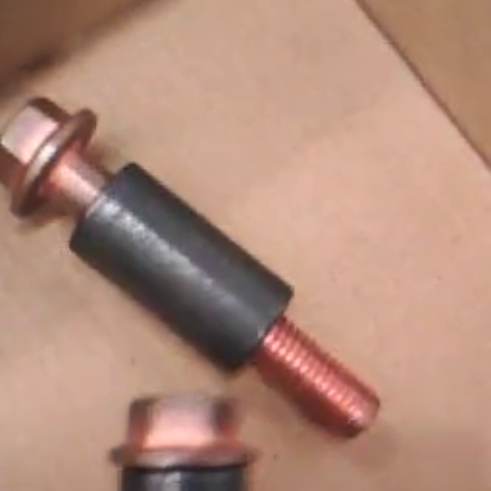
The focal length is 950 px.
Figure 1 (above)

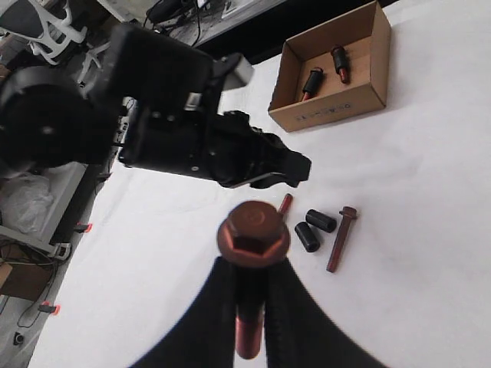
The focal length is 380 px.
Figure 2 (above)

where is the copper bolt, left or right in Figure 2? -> right
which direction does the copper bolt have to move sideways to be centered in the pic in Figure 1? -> right
